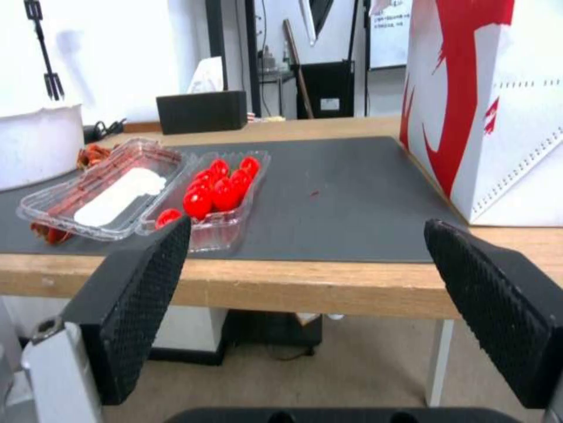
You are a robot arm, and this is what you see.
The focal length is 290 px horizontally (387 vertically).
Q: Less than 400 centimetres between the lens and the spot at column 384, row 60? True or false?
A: true
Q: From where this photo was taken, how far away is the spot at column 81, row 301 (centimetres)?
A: 8.3 centimetres
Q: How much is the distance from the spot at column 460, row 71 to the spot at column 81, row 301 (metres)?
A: 0.331 metres
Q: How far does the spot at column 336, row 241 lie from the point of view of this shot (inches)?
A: 10.5 inches
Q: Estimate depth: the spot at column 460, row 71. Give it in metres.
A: 0.280 metres
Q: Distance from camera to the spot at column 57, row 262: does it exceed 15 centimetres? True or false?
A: true
